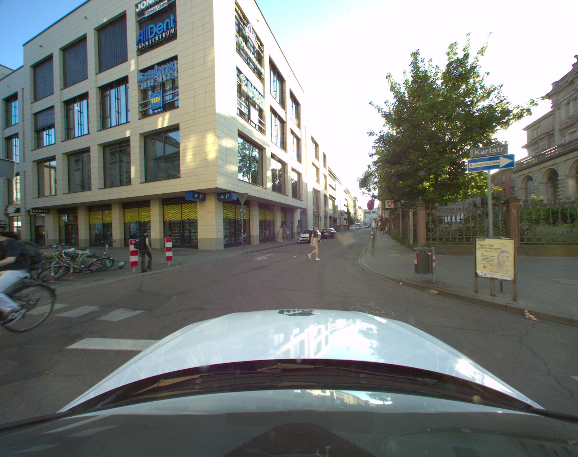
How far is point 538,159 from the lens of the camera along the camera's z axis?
24738 mm

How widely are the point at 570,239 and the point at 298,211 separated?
23052 mm

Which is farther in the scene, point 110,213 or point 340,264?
point 110,213

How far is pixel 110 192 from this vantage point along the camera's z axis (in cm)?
1606

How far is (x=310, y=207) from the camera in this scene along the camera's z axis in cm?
3408

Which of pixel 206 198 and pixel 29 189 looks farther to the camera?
pixel 29 189

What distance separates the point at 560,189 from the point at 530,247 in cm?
2196

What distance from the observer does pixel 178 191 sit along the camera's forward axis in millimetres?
13587

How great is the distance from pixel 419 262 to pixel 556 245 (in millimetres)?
8113

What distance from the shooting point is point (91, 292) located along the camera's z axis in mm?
5733

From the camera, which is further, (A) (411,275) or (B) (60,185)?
(B) (60,185)

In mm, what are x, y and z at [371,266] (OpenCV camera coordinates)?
(3321, 1632, 9146)

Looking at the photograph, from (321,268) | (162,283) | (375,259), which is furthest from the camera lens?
(375,259)

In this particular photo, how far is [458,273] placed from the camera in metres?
6.93

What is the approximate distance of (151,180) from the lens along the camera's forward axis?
51.5ft

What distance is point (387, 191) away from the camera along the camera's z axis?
603 inches

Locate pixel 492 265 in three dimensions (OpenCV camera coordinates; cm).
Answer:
(714, 137, 775)

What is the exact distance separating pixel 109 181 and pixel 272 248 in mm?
14017

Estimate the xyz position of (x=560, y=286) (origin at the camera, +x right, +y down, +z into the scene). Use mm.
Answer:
(6646, 1451, 5368)

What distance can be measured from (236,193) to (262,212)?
644cm

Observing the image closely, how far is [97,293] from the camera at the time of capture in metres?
5.61

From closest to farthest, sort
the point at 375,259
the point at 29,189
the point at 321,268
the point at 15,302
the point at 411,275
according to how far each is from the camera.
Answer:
the point at 15,302
the point at 411,275
the point at 321,268
the point at 375,259
the point at 29,189

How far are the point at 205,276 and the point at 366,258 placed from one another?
775 centimetres
